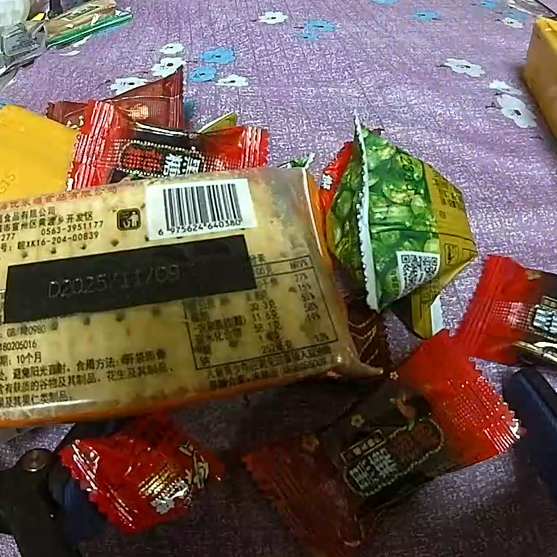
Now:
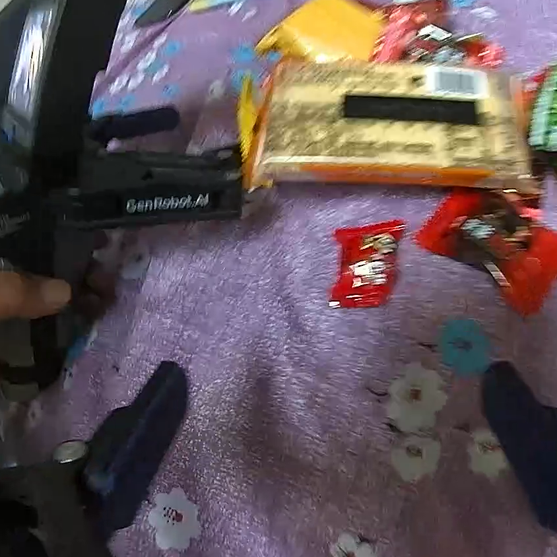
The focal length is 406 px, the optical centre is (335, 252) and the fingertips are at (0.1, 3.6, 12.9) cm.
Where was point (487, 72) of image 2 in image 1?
[249, 176]
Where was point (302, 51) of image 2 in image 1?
out of view
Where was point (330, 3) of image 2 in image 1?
[3, 126]
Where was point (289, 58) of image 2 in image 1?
out of view
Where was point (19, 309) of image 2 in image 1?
out of view
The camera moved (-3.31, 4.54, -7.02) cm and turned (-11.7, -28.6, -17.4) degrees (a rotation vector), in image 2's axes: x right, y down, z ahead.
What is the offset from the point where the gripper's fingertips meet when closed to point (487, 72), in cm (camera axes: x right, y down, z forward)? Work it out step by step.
Match in image 1: (249, 176)
Lens distortion: too large to triangulate
Depth by eye ≈ 16.8 cm
Right of the camera ≈ 7.2 cm
Down from the camera ≈ -8.5 cm
From the fingertips = (right, down, depth) - fingertips = (7.2, -8.5, 16.8) - (0.1, 3.6, 12.9) = (7.1, -12.1, 3.9) cm
Between the fingers? no
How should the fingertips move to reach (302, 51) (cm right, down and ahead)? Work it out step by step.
Match in image 1: out of view, so can't triangulate
Depth by eye ≈ 19.5 cm
Right of the camera ≈ -1.7 cm
Down from the camera ≈ -10.6 cm
From the fingertips = (right, down, depth) - fingertips = (-1.7, -10.6, 19.5) - (0.1, 3.6, 12.9) = (-1.8, -14.2, 6.6) cm
Between the fingers? no
